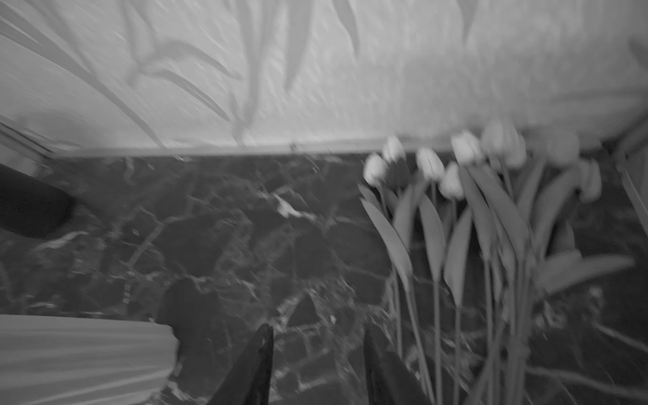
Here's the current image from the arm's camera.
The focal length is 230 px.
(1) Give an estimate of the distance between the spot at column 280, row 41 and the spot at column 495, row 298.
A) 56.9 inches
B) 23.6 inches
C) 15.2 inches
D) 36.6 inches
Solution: C)
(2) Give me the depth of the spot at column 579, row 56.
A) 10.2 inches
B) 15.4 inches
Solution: A)
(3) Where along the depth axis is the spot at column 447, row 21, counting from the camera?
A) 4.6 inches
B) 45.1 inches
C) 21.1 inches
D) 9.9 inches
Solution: D)
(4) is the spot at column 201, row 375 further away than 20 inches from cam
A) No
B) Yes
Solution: A)
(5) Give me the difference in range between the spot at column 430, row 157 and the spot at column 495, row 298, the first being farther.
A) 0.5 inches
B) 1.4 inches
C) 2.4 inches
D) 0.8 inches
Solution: C)
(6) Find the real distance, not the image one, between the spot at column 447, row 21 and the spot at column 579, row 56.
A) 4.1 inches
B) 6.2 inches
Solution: B)
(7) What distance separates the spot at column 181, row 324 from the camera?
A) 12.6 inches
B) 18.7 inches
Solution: A)
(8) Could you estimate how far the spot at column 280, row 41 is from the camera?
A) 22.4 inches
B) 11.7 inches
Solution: B)
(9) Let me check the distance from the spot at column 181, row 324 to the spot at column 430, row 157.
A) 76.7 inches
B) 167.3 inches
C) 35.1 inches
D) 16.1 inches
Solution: D)
